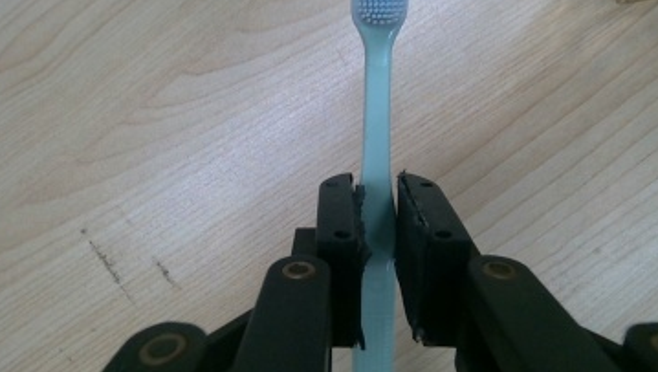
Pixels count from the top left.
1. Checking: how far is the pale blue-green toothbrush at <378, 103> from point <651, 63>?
13.8 cm
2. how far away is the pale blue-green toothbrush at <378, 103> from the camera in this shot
10.1 cm
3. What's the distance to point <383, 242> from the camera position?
10.0 cm
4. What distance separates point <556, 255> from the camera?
17.0 cm
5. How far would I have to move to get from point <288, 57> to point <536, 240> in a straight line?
13.3 cm
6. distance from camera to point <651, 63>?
16.1 cm
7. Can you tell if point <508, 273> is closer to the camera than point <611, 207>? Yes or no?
Yes
